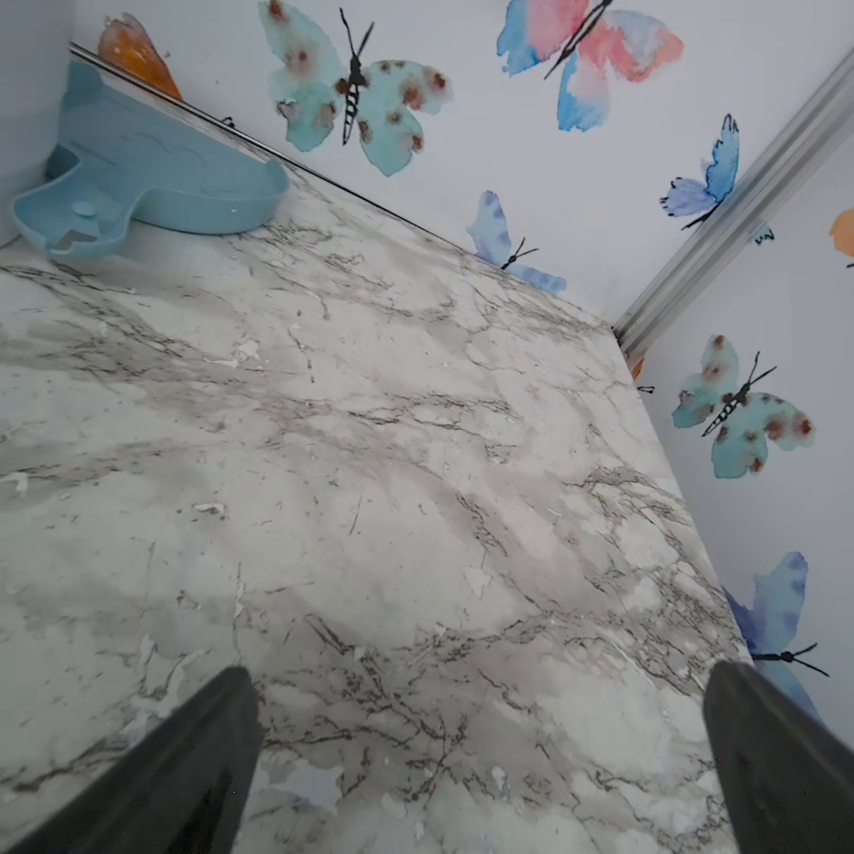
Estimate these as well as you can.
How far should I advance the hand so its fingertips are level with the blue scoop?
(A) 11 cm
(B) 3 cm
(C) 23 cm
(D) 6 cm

C

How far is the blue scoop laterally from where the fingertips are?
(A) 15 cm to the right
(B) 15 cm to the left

B

